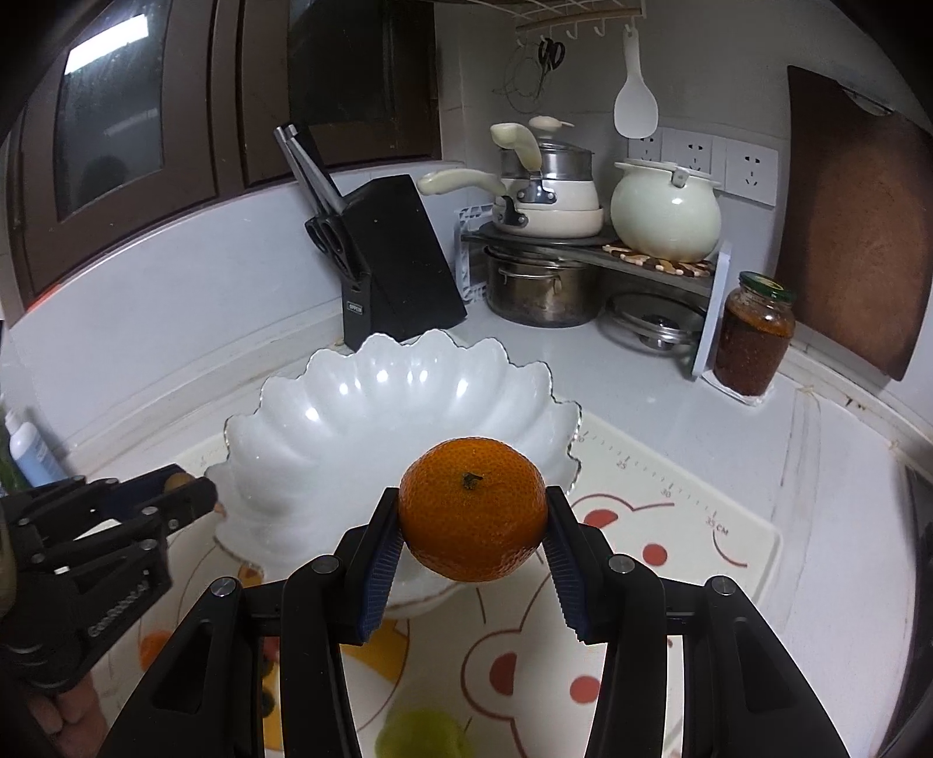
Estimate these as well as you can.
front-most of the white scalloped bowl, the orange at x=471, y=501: orange
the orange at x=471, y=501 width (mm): 42
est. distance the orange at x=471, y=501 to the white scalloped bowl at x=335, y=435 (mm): 276
